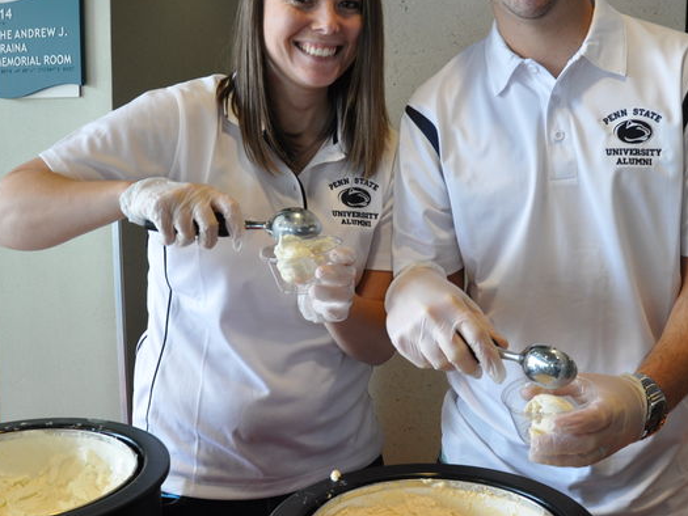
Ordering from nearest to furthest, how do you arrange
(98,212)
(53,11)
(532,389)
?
(532,389) < (98,212) < (53,11)

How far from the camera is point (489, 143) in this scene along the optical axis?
1.44 m

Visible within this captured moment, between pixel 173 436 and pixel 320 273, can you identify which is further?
pixel 173 436

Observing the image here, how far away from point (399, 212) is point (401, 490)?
0.59 meters

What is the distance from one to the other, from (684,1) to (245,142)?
1.30 meters

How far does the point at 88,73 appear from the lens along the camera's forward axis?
80.7 inches

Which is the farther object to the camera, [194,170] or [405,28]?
[405,28]

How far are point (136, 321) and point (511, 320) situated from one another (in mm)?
1089

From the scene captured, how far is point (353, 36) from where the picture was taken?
60.7 inches

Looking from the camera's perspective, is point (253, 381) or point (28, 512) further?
point (253, 381)

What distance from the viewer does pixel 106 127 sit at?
1508 mm

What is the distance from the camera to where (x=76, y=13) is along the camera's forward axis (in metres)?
2.01

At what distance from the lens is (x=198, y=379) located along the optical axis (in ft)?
5.04

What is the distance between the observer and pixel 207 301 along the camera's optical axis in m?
1.52

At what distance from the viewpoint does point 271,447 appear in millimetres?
1552

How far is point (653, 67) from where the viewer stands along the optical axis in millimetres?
1398

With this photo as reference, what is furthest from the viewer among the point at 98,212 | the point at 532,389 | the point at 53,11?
the point at 53,11

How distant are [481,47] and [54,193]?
820 mm

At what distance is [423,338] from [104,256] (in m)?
1.16

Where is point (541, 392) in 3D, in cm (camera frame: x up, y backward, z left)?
(-18, -108, -26)

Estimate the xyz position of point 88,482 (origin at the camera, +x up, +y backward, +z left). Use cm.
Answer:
(-30, -114, 34)

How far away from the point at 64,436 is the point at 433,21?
5.30 feet

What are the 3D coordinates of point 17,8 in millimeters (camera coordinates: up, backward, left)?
(636, -2105, 830)
